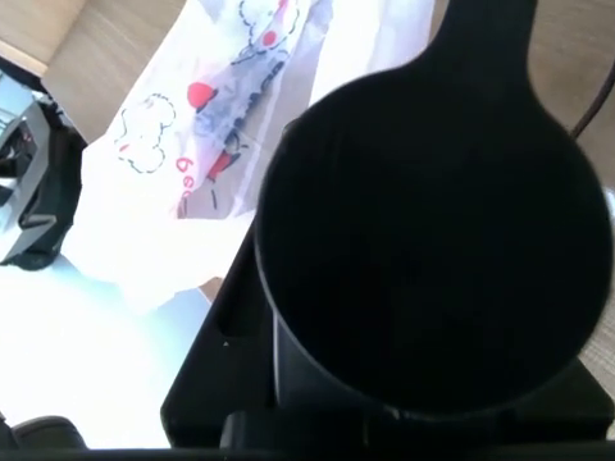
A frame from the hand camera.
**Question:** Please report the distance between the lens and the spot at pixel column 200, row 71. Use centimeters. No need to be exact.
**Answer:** ~40 cm

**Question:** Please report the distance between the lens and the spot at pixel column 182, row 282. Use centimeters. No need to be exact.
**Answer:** ~26 cm

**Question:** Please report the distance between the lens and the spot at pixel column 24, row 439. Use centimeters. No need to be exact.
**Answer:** ~48 cm

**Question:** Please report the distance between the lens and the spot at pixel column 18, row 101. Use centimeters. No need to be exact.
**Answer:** ~218 cm

